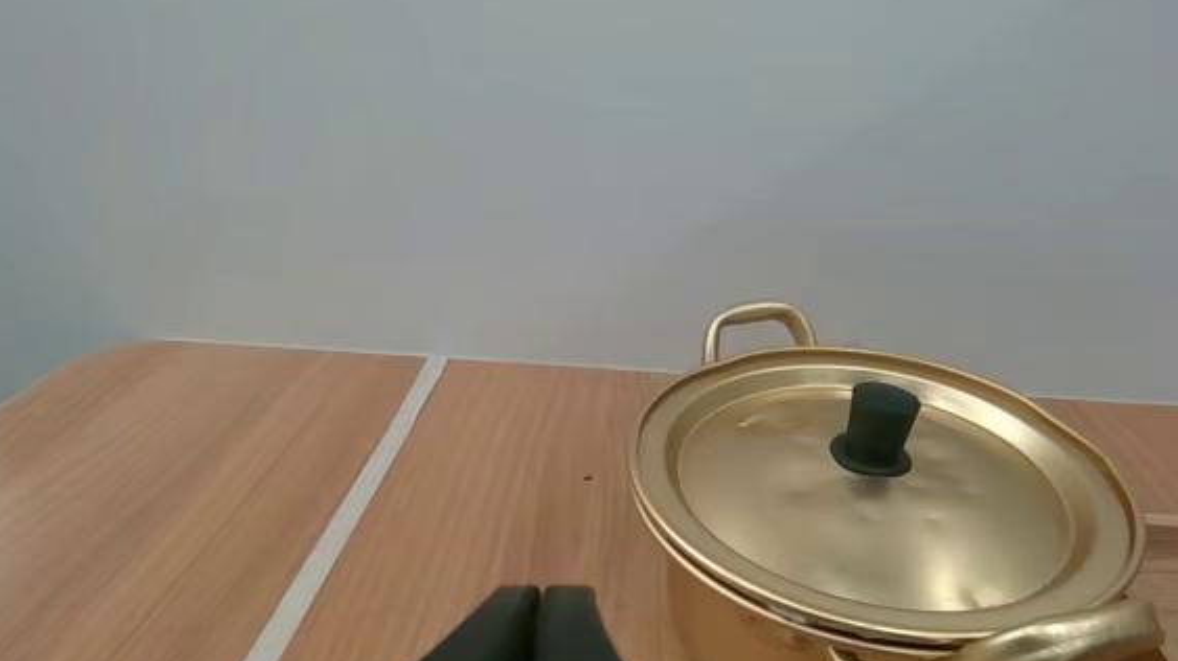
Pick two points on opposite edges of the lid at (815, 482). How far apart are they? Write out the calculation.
Actual size ≈ 16.4 cm
Endpoints: (634, 450), (1140, 542)
Size in the image = √((1140 - 634)² + (542 - 450)²) = 514 px
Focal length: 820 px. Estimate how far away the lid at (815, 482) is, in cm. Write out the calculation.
Distance = focal length · actual size / size in the image = 820 · 16.4 / 514 = 26.2 cm
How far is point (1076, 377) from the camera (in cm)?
47.8
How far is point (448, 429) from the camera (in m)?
0.43
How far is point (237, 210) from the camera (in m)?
0.46
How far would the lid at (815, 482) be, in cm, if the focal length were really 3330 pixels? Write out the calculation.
Distance = focal length · actual size / size in the image = 3330 · 16.4 / 514 = 106.2 cm
